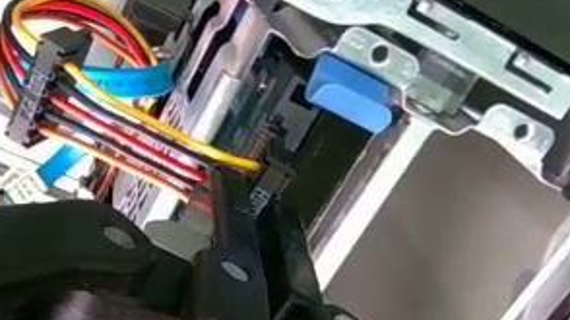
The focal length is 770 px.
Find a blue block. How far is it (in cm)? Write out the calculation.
Location: (355, 88)
Edge pixels: (310, 75), (395, 114)
Span in the image = sqrt((395 - 310)^2 + (114 - 75)^2) = 94 px
True span: about 1.8 cm
Depth = focal length * true span / span in the image = 770 * 1.8 / 94 = 14.7 cm
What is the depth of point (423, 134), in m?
0.160
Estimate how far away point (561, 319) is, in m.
0.166
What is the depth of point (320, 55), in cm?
14.7
